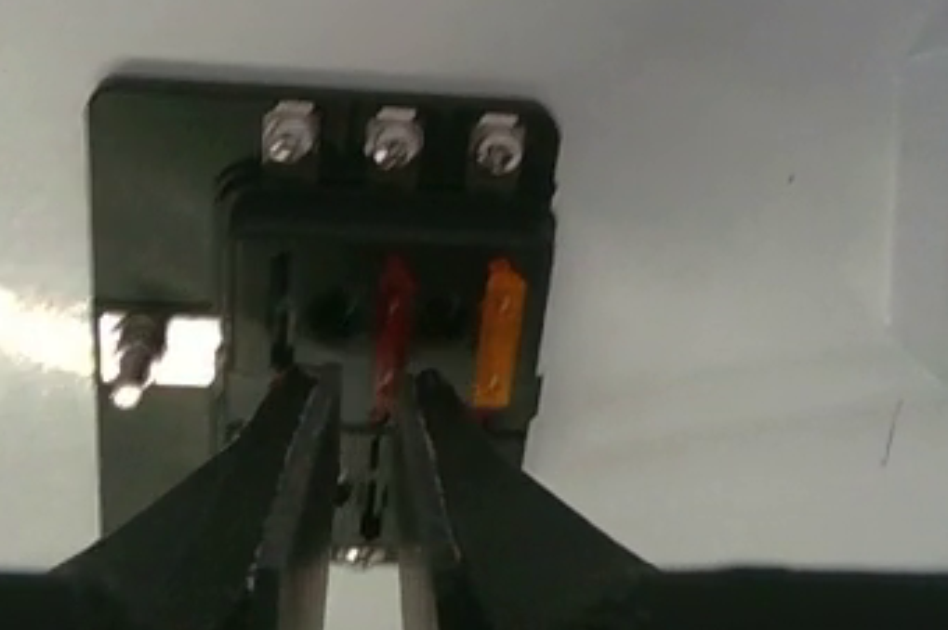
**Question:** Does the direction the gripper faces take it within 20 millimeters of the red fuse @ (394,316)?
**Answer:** Yes

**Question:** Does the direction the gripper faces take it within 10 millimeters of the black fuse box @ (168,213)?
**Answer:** No

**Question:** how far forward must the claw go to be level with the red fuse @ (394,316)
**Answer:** ~10 millimeters

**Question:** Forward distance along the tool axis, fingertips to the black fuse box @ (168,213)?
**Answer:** ~31 millimeters

